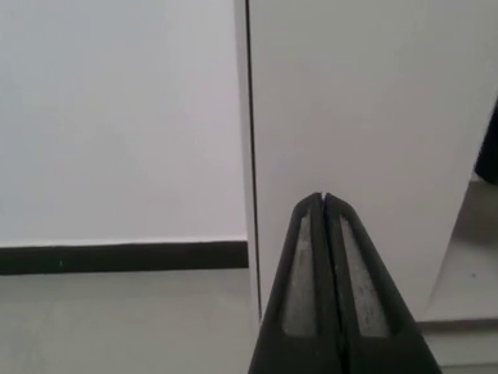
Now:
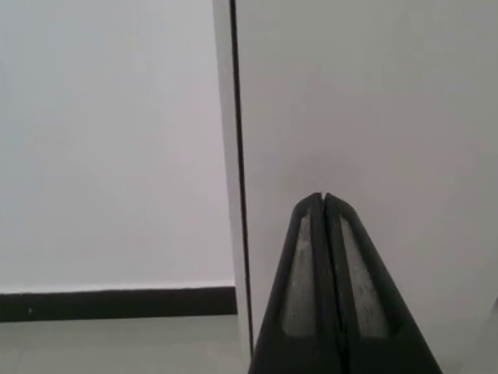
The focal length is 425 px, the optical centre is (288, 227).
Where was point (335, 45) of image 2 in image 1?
[326, 2]
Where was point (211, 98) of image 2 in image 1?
[225, 67]
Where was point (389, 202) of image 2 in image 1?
[368, 127]
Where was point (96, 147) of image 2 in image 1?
[127, 110]
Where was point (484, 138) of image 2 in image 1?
[436, 75]
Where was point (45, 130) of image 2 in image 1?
[84, 95]
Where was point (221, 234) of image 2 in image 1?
[231, 191]
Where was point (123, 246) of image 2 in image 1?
[146, 202]
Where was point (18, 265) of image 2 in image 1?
[53, 220]
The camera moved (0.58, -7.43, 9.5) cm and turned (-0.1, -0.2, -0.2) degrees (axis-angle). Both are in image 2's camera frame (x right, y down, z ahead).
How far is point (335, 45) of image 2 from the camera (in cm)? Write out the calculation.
Same point in image 1: (326, 2)
Lens distortion: small
Without the rotation = (326, 2) rotated by (0.1, 0.2, 0.2) degrees = (328, 1)
Disparity in y = 1 - 45 = -44 px
Pixels from centre = 1 - 227 = -226 px
Depth = (focal length * move down - pixels from centre * move ahead) / disparity = (425 * (-7.43) - (-226) * 9.5) / (-44) = (-3157.75 - (-2147)) / (-44) = -1010.75 / (-44) = 23.0 cm
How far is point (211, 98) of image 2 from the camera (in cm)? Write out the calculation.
Same point in image 1: (225, 67)
Lens distortion: small
Without the rotation = (225, 67) rotated by (0.1, 0.2, 0.2) degrees = (227, 66)
Disparity in y = 66 - 98 = -32 px
Pixels from centre = 66 - 227 = -161 px
Depth = (focal length * move down - pixels from centre * move ahead) / disparity = (425 * (-7.43) - (-161) * 9.5) / (-32) = (-3157.75 - (-1529.5)) / (-32) = -1628.25 / (-32) = 50.9 cm
